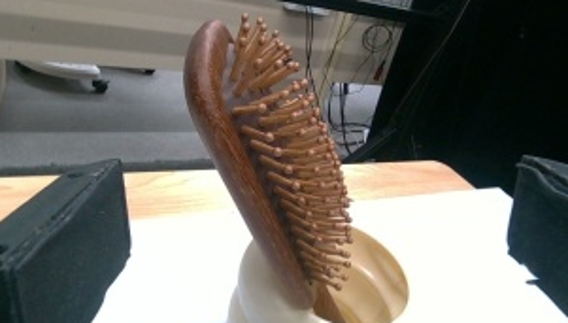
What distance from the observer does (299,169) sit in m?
0.149

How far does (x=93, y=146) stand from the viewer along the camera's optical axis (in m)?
1.433

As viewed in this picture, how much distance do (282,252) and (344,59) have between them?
5.066ft

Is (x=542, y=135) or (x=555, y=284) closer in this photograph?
(x=555, y=284)

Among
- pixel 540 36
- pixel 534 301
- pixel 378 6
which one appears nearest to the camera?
pixel 534 301

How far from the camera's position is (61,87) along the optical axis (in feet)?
5.595

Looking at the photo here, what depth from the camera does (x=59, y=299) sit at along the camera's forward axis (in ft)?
0.218

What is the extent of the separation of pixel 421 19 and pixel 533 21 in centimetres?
35.3

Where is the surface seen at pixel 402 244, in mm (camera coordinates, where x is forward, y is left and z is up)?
(417, -119, -83)

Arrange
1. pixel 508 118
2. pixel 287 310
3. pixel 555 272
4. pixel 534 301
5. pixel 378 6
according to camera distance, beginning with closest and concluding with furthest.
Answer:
pixel 555 272, pixel 287 310, pixel 534 301, pixel 378 6, pixel 508 118

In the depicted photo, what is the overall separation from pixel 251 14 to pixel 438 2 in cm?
60.5

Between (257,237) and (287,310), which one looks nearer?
(257,237)

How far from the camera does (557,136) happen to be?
1243mm

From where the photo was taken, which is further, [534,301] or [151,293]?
[534,301]

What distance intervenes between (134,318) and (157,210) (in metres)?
0.122

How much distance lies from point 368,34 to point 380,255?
4.875 feet

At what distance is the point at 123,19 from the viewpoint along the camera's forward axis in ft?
4.015

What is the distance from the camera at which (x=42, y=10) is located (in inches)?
44.16

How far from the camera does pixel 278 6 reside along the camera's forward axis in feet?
4.539

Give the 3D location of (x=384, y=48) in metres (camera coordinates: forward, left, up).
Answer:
(1.659, -0.405, 0.461)

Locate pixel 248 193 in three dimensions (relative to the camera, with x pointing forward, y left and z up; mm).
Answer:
(140, 12, -11)

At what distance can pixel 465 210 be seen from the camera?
1.649 ft

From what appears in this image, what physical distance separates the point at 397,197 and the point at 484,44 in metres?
1.079
